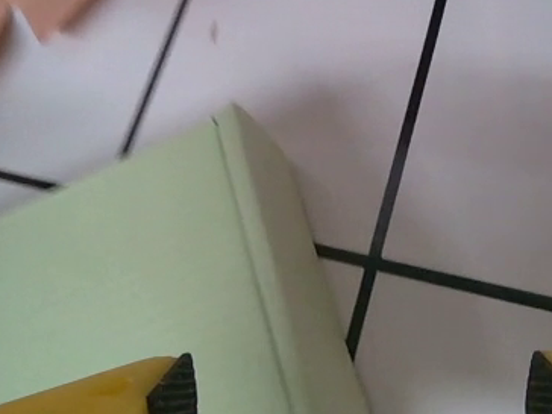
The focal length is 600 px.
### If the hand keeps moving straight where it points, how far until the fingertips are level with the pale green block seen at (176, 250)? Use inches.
Approximately 2.2 in

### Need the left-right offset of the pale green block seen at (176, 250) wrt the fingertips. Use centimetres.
Left by 4.4 cm

